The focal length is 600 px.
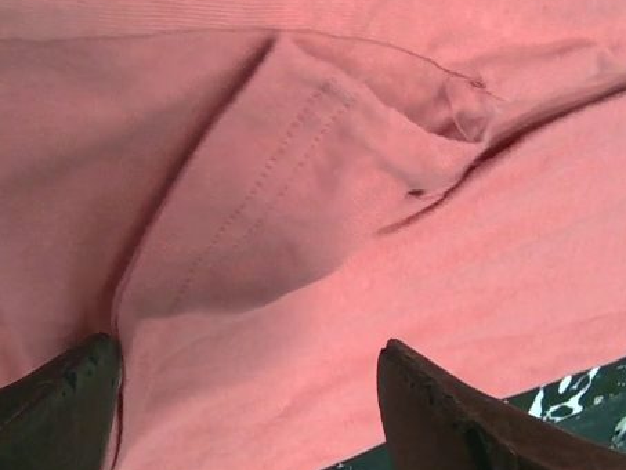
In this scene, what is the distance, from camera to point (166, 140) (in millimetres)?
136

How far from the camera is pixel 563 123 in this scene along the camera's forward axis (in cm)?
19.1

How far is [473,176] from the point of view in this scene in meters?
0.187

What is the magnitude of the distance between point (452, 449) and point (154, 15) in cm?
9.7

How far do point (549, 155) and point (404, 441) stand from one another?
11.5 centimetres

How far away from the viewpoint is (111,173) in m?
0.136

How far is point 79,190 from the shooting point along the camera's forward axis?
135 millimetres

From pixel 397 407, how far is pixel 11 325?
3.86 inches

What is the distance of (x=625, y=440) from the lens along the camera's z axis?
390mm

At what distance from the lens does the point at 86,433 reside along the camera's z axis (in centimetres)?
11.4

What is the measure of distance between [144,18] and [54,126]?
0.030 m

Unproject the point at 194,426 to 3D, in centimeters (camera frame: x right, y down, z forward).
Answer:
(-4.1, 6.7, 20.1)

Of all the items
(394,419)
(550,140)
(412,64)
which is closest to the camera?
(394,419)

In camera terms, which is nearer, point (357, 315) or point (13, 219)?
point (13, 219)

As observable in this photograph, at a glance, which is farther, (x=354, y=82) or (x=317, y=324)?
(x=317, y=324)

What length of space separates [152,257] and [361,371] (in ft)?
0.347

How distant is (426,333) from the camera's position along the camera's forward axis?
8.90 inches

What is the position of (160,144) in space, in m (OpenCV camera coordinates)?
(-0.035, -0.021, 0.136)

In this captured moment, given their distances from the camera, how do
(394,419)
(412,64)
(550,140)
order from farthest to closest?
(550,140) → (412,64) → (394,419)

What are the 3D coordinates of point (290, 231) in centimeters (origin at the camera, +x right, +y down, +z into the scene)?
(-0.6, -0.1, 14.9)

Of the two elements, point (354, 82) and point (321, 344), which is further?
point (321, 344)

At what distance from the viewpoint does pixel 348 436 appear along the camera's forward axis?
0.237m
